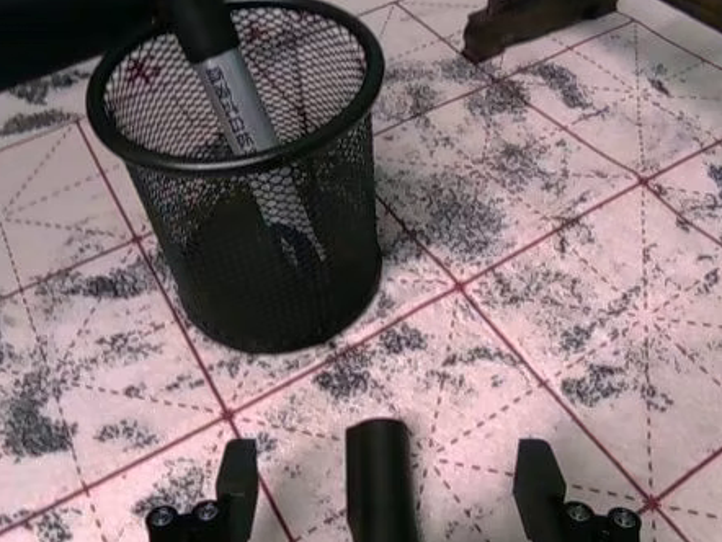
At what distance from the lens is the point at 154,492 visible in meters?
0.214

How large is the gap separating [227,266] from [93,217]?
4.74 inches

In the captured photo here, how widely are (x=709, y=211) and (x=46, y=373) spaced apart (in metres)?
0.280

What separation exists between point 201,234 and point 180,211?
10 mm

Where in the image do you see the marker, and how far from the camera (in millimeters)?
(209, 53), 208 millimeters

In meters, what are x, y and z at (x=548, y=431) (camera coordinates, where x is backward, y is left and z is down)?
(-0.220, -0.064, 0.055)

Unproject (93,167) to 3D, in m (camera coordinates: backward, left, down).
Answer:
(-0.318, 0.133, -0.052)

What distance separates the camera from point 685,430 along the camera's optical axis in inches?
8.56

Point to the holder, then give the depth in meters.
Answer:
(329, 191), 0.198 meters

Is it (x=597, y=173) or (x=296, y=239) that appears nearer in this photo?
(x=296, y=239)

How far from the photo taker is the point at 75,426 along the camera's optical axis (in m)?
0.231

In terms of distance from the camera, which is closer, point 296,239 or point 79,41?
point 296,239

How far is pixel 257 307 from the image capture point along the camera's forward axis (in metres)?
0.226

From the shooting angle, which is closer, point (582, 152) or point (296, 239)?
point (296, 239)

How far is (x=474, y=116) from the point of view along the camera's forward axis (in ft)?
1.068

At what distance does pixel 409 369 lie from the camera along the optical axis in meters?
0.238

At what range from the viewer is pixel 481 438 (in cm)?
22.0

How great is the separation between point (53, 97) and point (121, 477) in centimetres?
23.7

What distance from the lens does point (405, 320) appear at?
252mm
